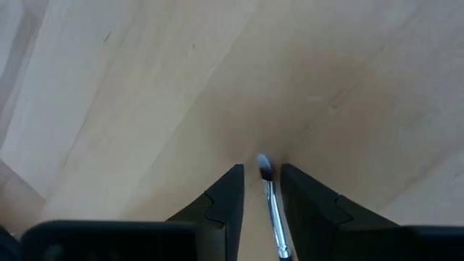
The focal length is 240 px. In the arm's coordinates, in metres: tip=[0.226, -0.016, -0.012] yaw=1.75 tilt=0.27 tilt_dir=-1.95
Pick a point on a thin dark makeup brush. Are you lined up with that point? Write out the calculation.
Thin dark makeup brush: pixel (270, 203)
Where the gripper would land: (255, 173)
Offset right in the picture ≈ 0.007 m
Offset up in the picture ≈ -0.013 m
Picture right, in the arm's axes = (cos(yaw), sin(yaw)) = (cos(1.75), sin(1.75)) = (-0.178, 0.984)
Picture up, in the arm's axes = (-sin(yaw), cos(yaw)) = (-0.984, -0.178)
Move = offset right × picture right + offset up × picture up = 0.007 × (-0.178, 0.984) + (-0.013) × (-0.984, -0.178) = (0.012, 0.009) m
New position = tip + move = (0.226, -0.016) + (0.012, 0.009) = (0.238, -0.007) m
Distance to move = √(0.012² + 0.009²) = 0.015 m
Lined up (within 0.02 m)? 0.015 < 0.02, so yes
